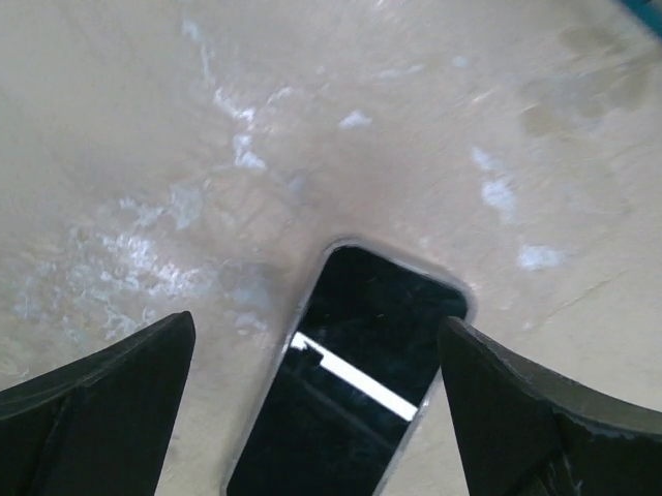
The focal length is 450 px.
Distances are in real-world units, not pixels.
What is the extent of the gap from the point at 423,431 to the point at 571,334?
8.8 centimetres

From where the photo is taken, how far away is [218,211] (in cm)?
19.8

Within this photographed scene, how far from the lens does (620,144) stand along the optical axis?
0.653ft

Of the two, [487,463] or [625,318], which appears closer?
[487,463]

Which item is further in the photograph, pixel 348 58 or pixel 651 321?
pixel 651 321

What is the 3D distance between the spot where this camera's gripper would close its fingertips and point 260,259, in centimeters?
6.4

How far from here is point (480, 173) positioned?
0.653 feet

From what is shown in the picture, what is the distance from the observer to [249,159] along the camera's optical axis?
0.194 meters

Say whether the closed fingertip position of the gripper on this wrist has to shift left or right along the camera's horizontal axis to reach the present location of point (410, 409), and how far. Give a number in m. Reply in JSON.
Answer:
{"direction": "right", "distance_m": 0.043}

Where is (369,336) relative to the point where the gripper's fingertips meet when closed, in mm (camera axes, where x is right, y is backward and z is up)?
(23, -53, -15)

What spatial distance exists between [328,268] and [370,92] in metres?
0.078

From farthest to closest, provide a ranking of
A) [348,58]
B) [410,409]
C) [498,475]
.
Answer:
[410,409] > [348,58] > [498,475]

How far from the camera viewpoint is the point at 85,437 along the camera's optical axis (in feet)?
0.279

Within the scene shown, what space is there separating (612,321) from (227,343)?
0.621 feet

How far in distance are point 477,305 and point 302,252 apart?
0.087m

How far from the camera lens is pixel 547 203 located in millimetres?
203

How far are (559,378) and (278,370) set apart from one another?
13.6 centimetres

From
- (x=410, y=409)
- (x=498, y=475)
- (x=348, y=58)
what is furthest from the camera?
(x=410, y=409)

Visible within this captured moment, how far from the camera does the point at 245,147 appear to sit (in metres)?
0.193

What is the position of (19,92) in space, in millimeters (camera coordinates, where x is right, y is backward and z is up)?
(-130, -185, 65)

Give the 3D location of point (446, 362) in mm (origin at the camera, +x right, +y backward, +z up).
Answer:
(36, -137, -36)

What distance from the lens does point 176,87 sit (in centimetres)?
18.7

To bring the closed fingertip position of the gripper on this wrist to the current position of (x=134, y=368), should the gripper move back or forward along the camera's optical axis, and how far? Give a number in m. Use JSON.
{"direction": "back", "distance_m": 0.043}

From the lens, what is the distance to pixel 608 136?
0.198m

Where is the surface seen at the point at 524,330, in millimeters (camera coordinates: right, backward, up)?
(95, -215, -40)
